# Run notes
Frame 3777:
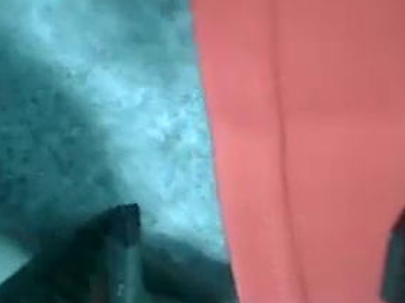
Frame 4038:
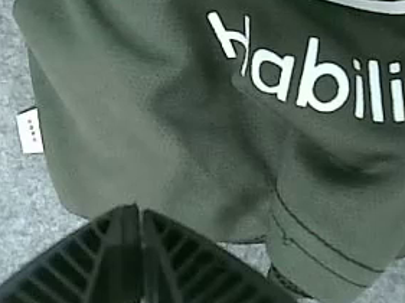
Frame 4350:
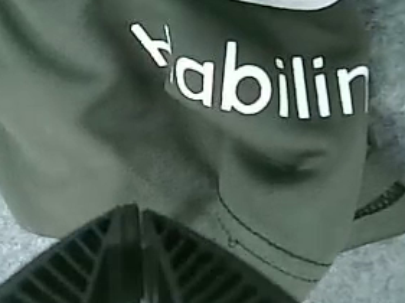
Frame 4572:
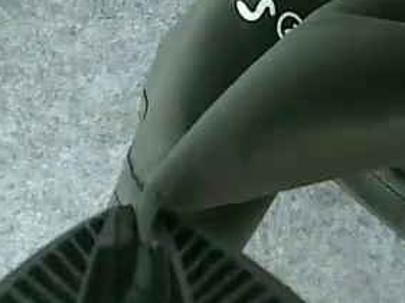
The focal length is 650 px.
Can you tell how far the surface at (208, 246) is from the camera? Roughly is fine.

Roughly 5 in from the viewpoint.

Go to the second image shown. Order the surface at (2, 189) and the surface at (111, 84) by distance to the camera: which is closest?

the surface at (111, 84)

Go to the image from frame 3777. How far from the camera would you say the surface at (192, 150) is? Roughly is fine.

Roughly 6 in.

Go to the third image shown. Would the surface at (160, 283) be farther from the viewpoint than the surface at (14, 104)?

no

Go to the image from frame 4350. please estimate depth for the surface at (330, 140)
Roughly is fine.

Around 6 in.

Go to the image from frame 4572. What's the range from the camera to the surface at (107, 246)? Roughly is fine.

About 5 in from the camera.

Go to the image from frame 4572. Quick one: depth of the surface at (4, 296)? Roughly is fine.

Somewhere near 4 in.

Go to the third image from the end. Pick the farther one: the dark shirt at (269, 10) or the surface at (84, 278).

The dark shirt at (269, 10).

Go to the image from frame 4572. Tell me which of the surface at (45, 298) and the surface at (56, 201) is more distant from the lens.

The surface at (56, 201) is further.

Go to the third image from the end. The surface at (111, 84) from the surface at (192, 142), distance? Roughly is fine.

My estimate is 1 in.

